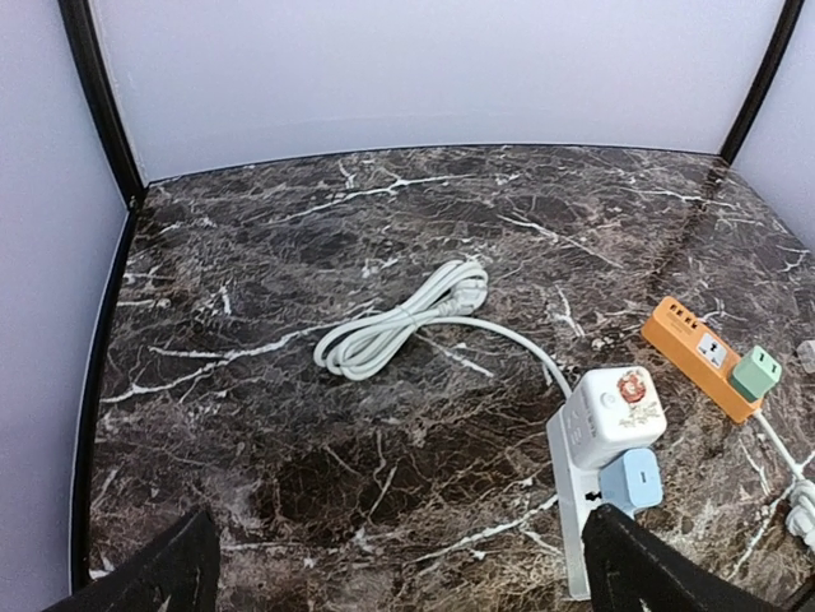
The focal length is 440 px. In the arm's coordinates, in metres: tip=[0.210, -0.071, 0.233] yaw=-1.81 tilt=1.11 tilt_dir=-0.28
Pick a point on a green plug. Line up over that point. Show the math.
Green plug: at (757, 372)
Going straight down, the gripper lands at: (383, 587)
Offset right in the picture ≈ 0.349 m
Offset up in the picture ≈ 0.132 m
Picture right, in the arm's axes = (cos(yaw), sin(yaw)) = (cos(-1.81), sin(-1.81)) = (-0.237, -0.972)
Picture up, in the arm's axes = (-sin(yaw), cos(yaw)) = (0.972, -0.237)
Move = offset right · picture right + offset up · picture up = 0.349 · (-0.237, -0.972) + 0.132 · (0.972, -0.237) = (0.046, -0.371) m
New position = tip + move = (0.210, -0.071) + (0.046, -0.371) = (0.256, -0.442) m
Distance to move = √(0.046² + (-0.371)²) = 0.374 m
Lined up to begin with (within 0.02 m)? 0.374 ≥ 0.02, so no
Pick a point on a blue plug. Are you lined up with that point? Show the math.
Blue plug: at (629, 478)
Going straight down, the gripper lands at: (383, 587)
Offset right in the picture ≈ 0.163 m
Offset up in the picture ≈ 0.053 m
Picture right, in the arm's axes = (cos(yaw), sin(yaw)) = (cos(-1.81), sin(-1.81)) = (-0.237, -0.972)
Picture up, in the arm's axes = (-sin(yaw), cos(yaw)) = (0.972, -0.237)
Move = offset right · picture right + offset up · picture up = 0.163 · (-0.237, -0.972) + 0.053 · (0.972, -0.237) = (0.013, -0.171) m
New position = tip + move = (0.210, -0.071) + (0.013, -0.171) = (0.223, -0.242) m
Distance to move = √(0.013² + (-0.171)²) = 0.171 m
Lined up (within 0.02 m)? 0.171 ≥ 0.02, so no
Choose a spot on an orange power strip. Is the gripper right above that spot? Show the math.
Orange power strip: at (683, 338)
Going straight down, the gripper lands at: (383, 587)
Offset right in the picture ≈ 0.302 m
Offset up in the picture ≈ 0.200 m
Picture right, in the arm's axes = (cos(yaw), sin(yaw)) = (cos(-1.81), sin(-1.81)) = (-0.237, -0.972)
Picture up, in the arm's axes = (-sin(yaw), cos(yaw)) = (0.972, -0.237)
Move = offset right · picture right + offset up · picture up = 0.302 · (-0.237, -0.972) + 0.200 · (0.972, -0.237) = (0.123, -0.341) m
New position = tip + move = (0.210, -0.071) + (0.123, -0.341) = (0.333, -0.412) m
Distance to move = √(0.123² + (-0.341)²) = 0.363 m
Lined up (within 0.02 m)? 0.363 ≥ 0.02, so no
